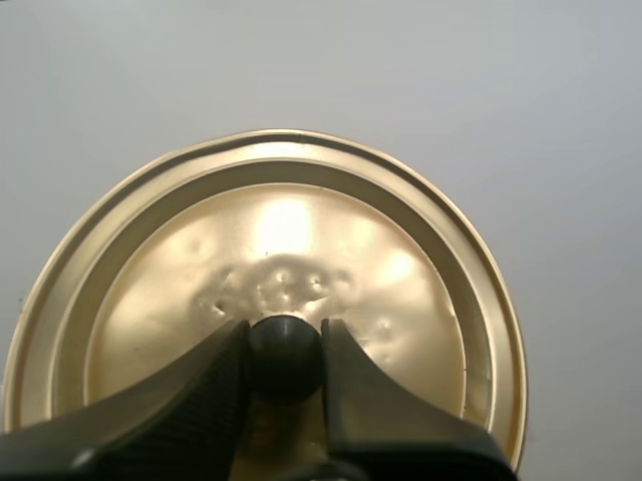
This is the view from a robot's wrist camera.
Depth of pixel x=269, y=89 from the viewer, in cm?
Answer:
24.2
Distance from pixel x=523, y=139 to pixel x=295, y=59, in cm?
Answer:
15.6
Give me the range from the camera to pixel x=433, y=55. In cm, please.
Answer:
26.4
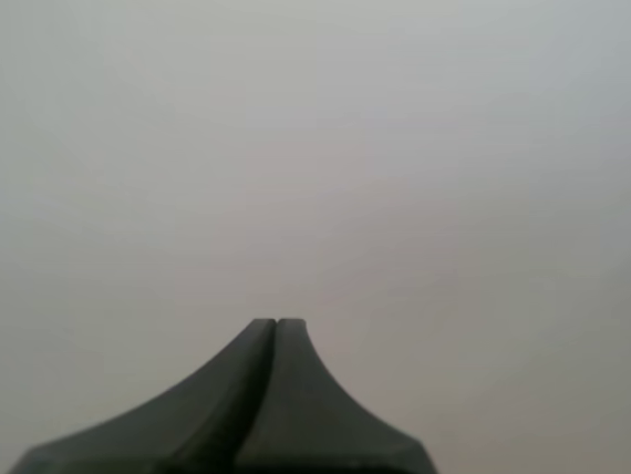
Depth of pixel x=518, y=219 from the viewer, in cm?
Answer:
43.2
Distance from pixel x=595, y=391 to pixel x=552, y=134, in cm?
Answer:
31.6
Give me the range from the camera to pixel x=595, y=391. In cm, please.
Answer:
50.4
